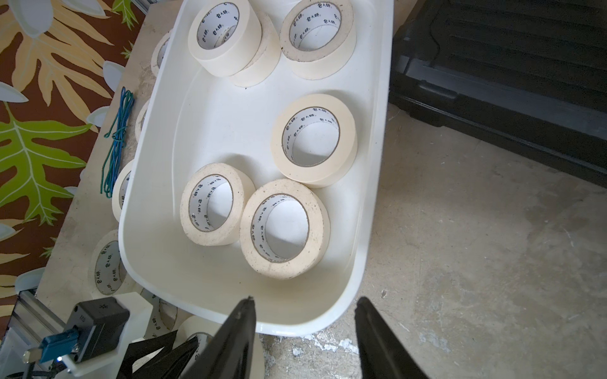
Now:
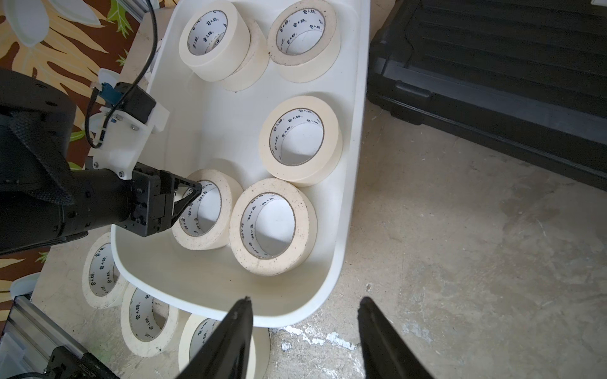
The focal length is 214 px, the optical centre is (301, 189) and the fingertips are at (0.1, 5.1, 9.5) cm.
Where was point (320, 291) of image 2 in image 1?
[340, 299]
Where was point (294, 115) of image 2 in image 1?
[307, 113]
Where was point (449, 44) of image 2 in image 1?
[478, 42]
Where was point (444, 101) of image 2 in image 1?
[472, 103]
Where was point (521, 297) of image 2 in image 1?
[546, 309]
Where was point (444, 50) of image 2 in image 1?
[472, 48]
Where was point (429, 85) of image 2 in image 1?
[455, 85]
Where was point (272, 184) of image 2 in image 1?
[285, 185]
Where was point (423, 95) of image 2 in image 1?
[449, 96]
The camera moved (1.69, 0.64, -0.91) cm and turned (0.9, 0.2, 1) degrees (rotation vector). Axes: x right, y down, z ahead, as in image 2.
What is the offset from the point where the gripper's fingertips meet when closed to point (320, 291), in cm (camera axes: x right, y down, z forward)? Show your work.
Match in image 1: (340, 299)
Lens distortion: small
Without the rotation = (340, 299) rotated by (-0.9, -0.2, -1) degrees = (342, 303)
Shift in x = 342 − 320 = 22 px
Pixels from centre = 342 − 301 = 41 px
Depth = (focal length × move right − pixels from centre × move ahead) ÷ shift = (214 × 1.69 − 41 × (-0.91)) ÷ 22 = (361.66 − (-37.31)) ÷ 22 = 398.97 ÷ 22 = 18.1 cm
Right of the camera ≈ 1.6 cm
Down from the camera ≈ 8.1 cm
From the fingertips = (right, down, depth) − fingertips = (1.6, 8.1, 18.1) − (0.1, 5.1, 9.5) = (1.5, 3.0, 8.6) cm
Would the fingertips close on that exact spot? no
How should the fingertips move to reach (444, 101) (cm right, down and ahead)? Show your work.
Match in image 1: (472, 103)
Lens distortion: small
Without the rotation = (472, 103) rotated by (-0.9, -0.2, -1) degrees = (468, 104)
Shift in x = 468 − 444 = 24 px
Pixels from centre = 468 − 301 = 167 px
Depth = (focal length × move right − pixels from centre × move ahead) ÷ shift = (214 × 1.69 − 167 × (-0.91)) ÷ 24 = (361.66 − (-151.97)) ÷ 24 = 513.63 ÷ 24 = 21.4 cm
Right of the camera ≈ 14.4 cm
Down from the camera ≈ -8.2 cm
From the fingertips = (right, down, depth) − fingertips = (14.4, -8.2, 21.4) − (0.1, 5.1, 9.5) = (14.3, -13.3, 11.9) cm
Would the fingertips close on that exact spot? no
